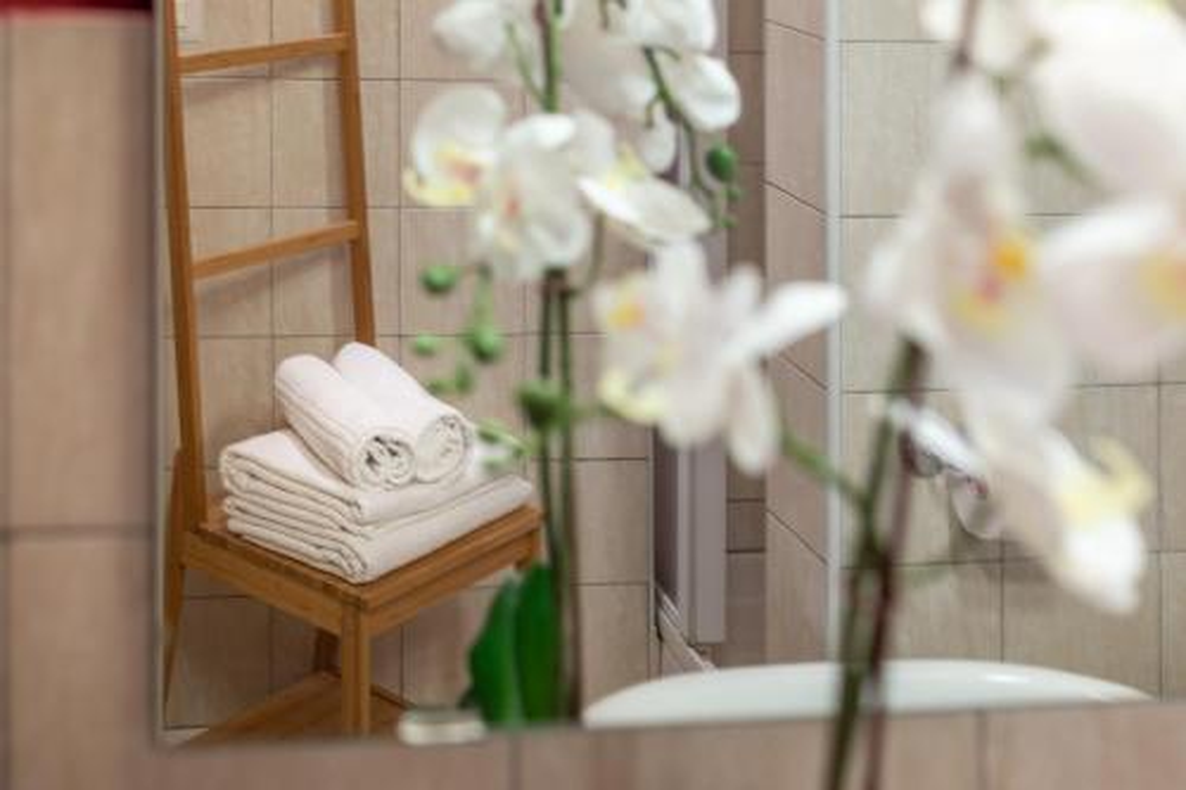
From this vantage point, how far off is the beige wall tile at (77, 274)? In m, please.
Approx. 1.23 m.

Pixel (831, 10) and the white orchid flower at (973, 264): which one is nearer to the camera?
The white orchid flower at (973, 264).

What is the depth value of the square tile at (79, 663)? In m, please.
Approx. 1.24 m.

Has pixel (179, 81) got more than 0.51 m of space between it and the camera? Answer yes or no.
Yes.

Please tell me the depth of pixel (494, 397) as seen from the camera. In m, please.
Approx. 1.24 m.

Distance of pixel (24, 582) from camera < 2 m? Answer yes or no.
Yes.

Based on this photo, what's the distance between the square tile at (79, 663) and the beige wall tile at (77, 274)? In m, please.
Approx. 0.15 m.

